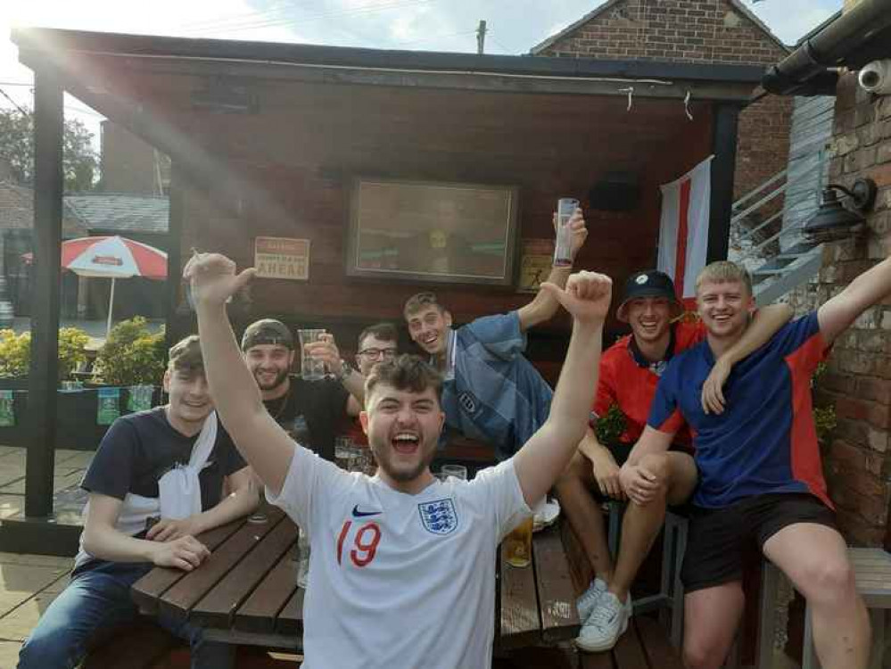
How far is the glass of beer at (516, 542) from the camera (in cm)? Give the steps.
Edge pixels: (526, 518), (523, 567)
True size ≈ 15.4 cm
Size in pixels = √((526 − 523)² + (567 − 518)²) = 49 px
Focal length ≈ 670 px
Depth = focal length × true size ÷ size in pixels = 670 × 15.4 ÷ 49 = 210.6 cm
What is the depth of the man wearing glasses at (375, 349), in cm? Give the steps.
Edge pixels: (367, 326), (367, 376)
True size ≈ 21.1 cm
Size in pixels = 376 − 326 = 50 px
Depth = focal length × true size ÷ size in pixels = 670 × 21.1 ÷ 50 = 282.7 cm
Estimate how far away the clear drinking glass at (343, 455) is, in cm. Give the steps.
Edge pixels: (344, 438), (343, 469)
True size ≈ 11.1 cm
Size in pixels = √((344 − 343)² + (469 − 438)²) = 31 px
Depth = focal length × true size ÷ size in pixels = 670 × 11.1 ÷ 31 = 239.9 cm
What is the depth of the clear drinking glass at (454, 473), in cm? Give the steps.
Edge pixels: (439, 472), (467, 472)
True size ≈ 8.8 cm
Size in pixels = 467 − 439 = 28 px
Depth = focal length × true size ÷ size in pixels = 670 × 8.8 ÷ 28 = 210.6 cm
